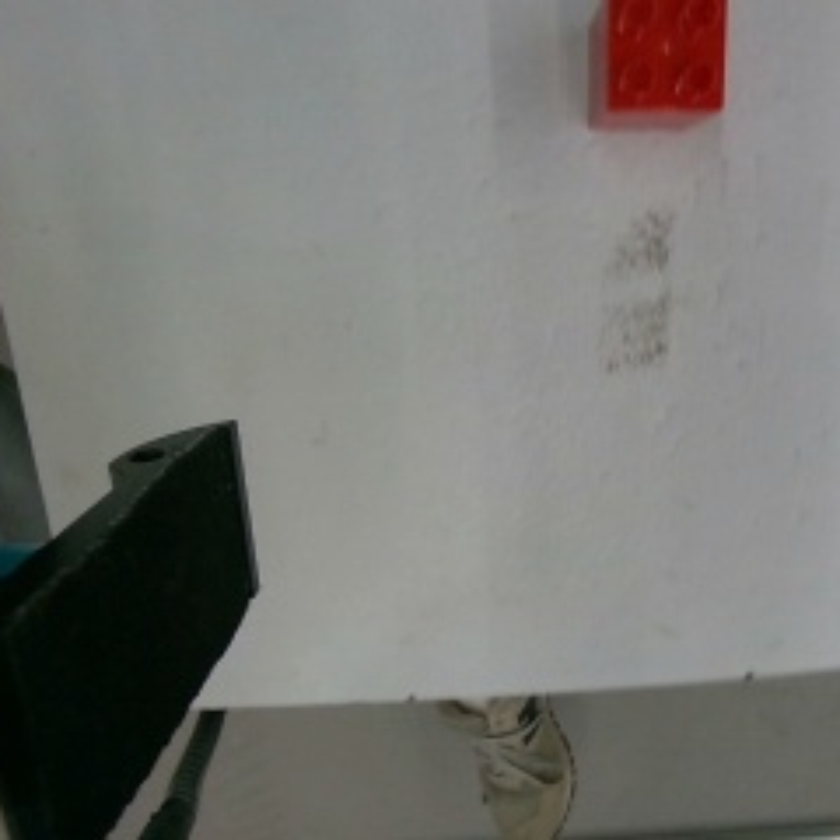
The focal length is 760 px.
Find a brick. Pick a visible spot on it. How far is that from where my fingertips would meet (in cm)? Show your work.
Where the fingertips would meet: at (583, 463), depth ≈ 11.2 cm
Brick: at (659, 57), depth ≈ 20.2 cm
Forward = object depth − fingertip depth = 20.2 − 11.2 = 9.0 cm
Right of the fingertips ≈ 2.7 cm
Down from the fingertips ≈ -10.3 cm
Distance = √(forward² + right² + down²) = √(9.0² + 2.7² + (-10.3)²) = 13.9 cm
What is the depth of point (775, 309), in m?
0.26
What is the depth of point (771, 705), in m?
0.97
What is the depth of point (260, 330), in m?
0.25
